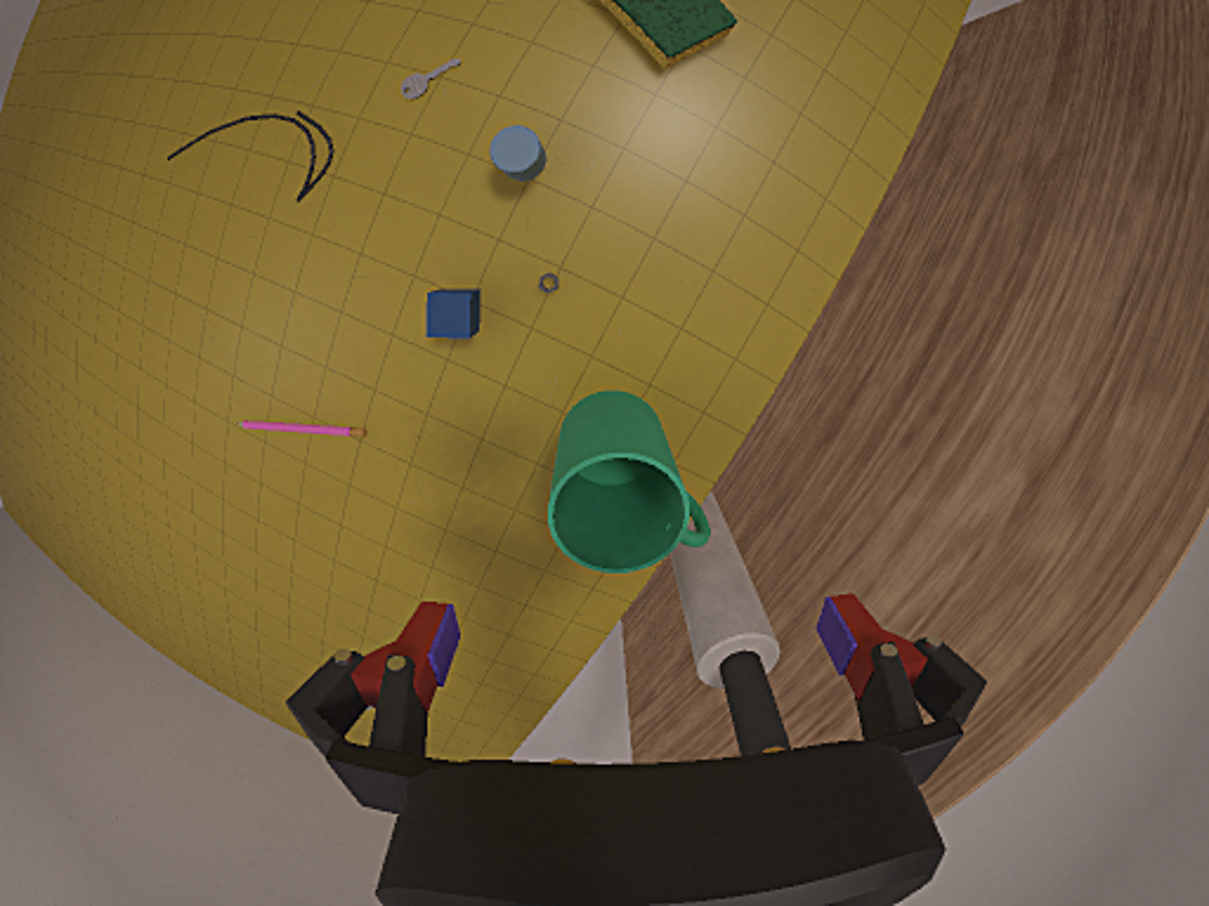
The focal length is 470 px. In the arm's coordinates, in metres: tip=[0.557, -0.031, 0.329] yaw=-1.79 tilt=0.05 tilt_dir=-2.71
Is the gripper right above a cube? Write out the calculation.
Cube: at (454, 312)
Going straight down, the gripper lands at: (611, 381)
Error right in the picture: about -0.102 m
Error up in the picture: about 0.058 m
Picture right, in the arm's axes = (cos(yaw), sin(yaw)) = (cos(-1.79), sin(-1.79)) = (-0.217, -0.976)
Picture up, in the arm's axes = (-sin(yaw), cos(yaw)) = (0.976, -0.217)
Move = error right * picture right + error up * picture up = -0.102 * (-0.217, -0.976) + 0.058 * (0.976, -0.217) = (0.079, 0.087) m
Goal = tip + move = (0.557, -0.031) + (0.079, 0.087) = (0.636, 0.056) m
Distance to move = sqrt(0.079^2 + 0.087^2) = 0.118 m
Lined up (within 0.02 m)? 0.118 >= 0.02, so no
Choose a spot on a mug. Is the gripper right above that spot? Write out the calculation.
Mug: at (619, 494)
Going straight down, the gripper lands at: (611, 381)
Error right in the picture: about 0.006 m
Error up in the picture: about -0.082 m
Picture right, in the arm's axes = (cos(yaw), sin(yaw)) = (cos(-1.79), sin(-1.79)) = (-0.217, -0.976)
Picture up, in the arm's axes = (-sin(yaw), cos(yaw)) = (0.976, -0.217)
Move = error right * picture right + error up * picture up = 0.006 * (-0.217, -0.976) + (-0.082) * (0.976, -0.217) = (-0.081, 0.012) m
Goal = tip + move = (0.557, -0.031) + (-0.081, 0.012) = (0.476, -0.019) m
Distance to move = sqrt((-0.081)^2 + 0.012^2) = 0.082 m
Lined up (within 0.02 m)? 0.082 >= 0.02, so no
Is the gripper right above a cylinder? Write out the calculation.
Cylinder: at (518, 152)
Going straight down, the gripper lands at: (611, 381)
Error right in the picture: about -0.057 m
Error up in the picture: about 0.157 m
Picture right, in the arm's axes = (cos(yaw), sin(yaw)) = (cos(-1.79), sin(-1.79)) = (-0.217, -0.976)
Picture up, in the arm's axes = (-sin(yaw), cos(yaw)) = (0.976, -0.217)
Move = error right * picture right + error up * picture up = -0.057 * (-0.217, -0.976) + 0.157 * (0.976, -0.217) = (0.166, 0.022) m
Goal = tip + move = (0.557, -0.031) + (0.166, 0.022) = (0.723, -0.009) m
Distance to move = sqrt(0.166^2 + 0.022^2) = 0.167 m
Lined up (within 0.02 m)? 0.167 >= 0.02, so no
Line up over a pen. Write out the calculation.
Pen: at (303, 428)
Going straight down, the gripper lands at: (611, 381)
Error right in the picture: about -0.255 m
Error up in the picture: about -0.027 m
Picture right, in the arm's axes = (cos(yaw), sin(yaw)) = (cos(-1.79), sin(-1.79)) = (-0.217, -0.976)
Picture up, in the arm's axes = (-sin(yaw), cos(yaw)) = (0.976, -0.217)
Move = error right * picture right + error up * picture up = -0.255 * (-0.217, -0.976) + (-0.027) * (0.976, -0.217) = (0.029, 0.255) m
Goal = tip + move = (0.557, -0.031) + (0.029, 0.255) = (0.586, 0.224) m
Distance to move = sqrt(0.029^2 + 0.255^2) = 0.257 m
Lined up already (within 0.02 m)? 0.257 >= 0.02, so no
